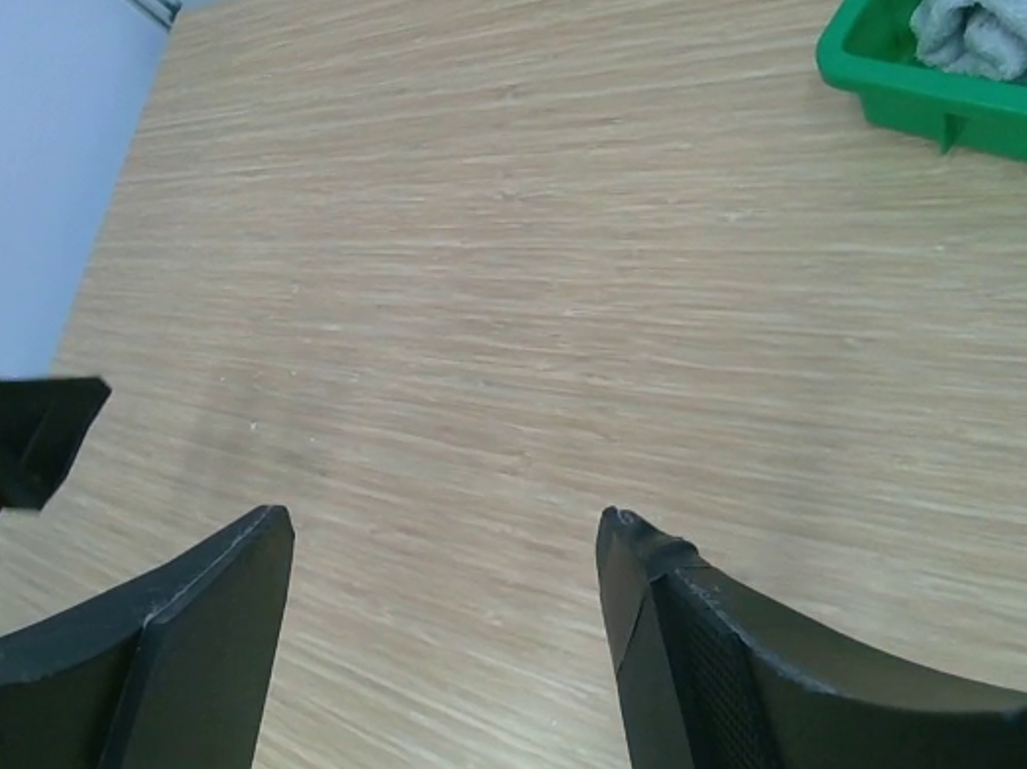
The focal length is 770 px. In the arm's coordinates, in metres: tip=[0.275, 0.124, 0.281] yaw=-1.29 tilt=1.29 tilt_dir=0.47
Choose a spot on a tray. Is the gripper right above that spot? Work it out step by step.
Tray: pixel (947, 124)
Spot straight below the gripper: (759, 634)
Error right in the image ≈ 0.118 m
Error up in the image ≈ 0.215 m
Image right, in the arm's axes = (cos(yaw), sin(yaw)) = (cos(-1.29), sin(-1.29)) = (0.277, -0.961)
Image up, in the arm's axes = (-sin(yaw), cos(yaw)) = (0.961, 0.277)
Move = error right × image right + error up × image up = 0.118 × (0.277, -0.961) + 0.215 × (0.961, 0.277) = (0.239, -0.054) m
Target = tip + move = (0.275, 0.124) + (0.239, -0.054) = (0.514, 0.070) m
Distance to move = √(0.239² + (-0.054)²) = 0.245 m
Lined up (within 0.02 m)? 0.245 ≥ 0.02, so no
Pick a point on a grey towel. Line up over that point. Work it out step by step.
Grey towel: pixel (1006, 18)
Spot straight below the gripper: (759, 634)
Error right in the image ≈ 0.143 m
Error up in the image ≈ 0.232 m
Image right, in the arm's axes = (cos(yaw), sin(yaw)) = (cos(-1.29), sin(-1.29)) = (0.277, -0.961)
Image up, in the arm's axes = (-sin(yaw), cos(yaw)) = (0.961, 0.277)
Move = error right × image right + error up × image up = 0.143 × (0.277, -0.961) + 0.232 × (0.961, 0.277) = (0.263, -0.073) m
Target = tip + move = (0.275, 0.124) + (0.263, -0.073) = (0.538, 0.051) m
Distance to move = √(0.263² + (-0.073)²) = 0.273 m
Lined up to begin with (within 0.02 m)? 0.273 ≥ 0.02, so no
